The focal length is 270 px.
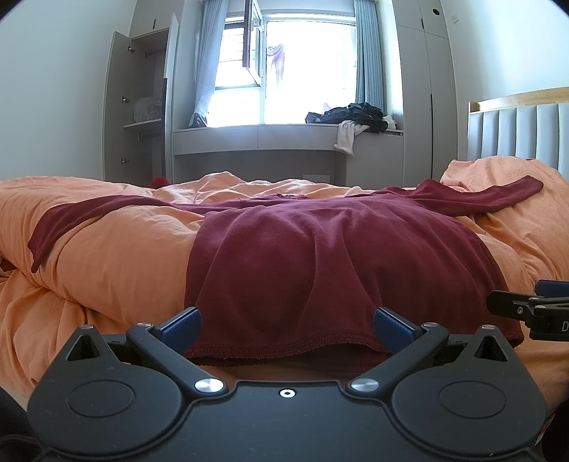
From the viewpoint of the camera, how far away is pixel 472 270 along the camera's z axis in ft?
0.951

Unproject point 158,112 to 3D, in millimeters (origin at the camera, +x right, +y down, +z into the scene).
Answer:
(-1163, -1172, 1936)

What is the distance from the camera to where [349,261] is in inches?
10.29

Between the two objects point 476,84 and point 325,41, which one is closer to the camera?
point 476,84

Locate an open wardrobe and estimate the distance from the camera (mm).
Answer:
(143, 107), 1897 mm

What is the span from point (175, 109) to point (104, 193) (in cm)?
146.3

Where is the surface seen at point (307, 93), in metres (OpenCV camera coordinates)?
(0.177, -1.593, 2.468)

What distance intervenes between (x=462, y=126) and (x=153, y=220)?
2.370m

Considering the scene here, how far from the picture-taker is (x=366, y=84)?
2.139 m

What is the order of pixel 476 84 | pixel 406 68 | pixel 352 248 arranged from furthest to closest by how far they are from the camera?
pixel 406 68 → pixel 476 84 → pixel 352 248

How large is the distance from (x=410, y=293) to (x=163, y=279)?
0.886 ft

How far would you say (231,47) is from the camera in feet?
7.171

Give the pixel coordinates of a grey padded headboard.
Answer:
(515, 132)

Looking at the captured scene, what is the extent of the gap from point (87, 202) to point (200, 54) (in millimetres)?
2466

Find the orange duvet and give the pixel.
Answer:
(106, 256)

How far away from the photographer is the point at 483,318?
0.263 meters

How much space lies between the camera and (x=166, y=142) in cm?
174.4

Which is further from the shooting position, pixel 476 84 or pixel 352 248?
pixel 476 84

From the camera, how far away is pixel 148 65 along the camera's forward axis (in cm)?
192.1

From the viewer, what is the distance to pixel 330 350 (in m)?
0.251

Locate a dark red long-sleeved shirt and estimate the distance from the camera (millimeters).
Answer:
[320, 256], 260 millimeters
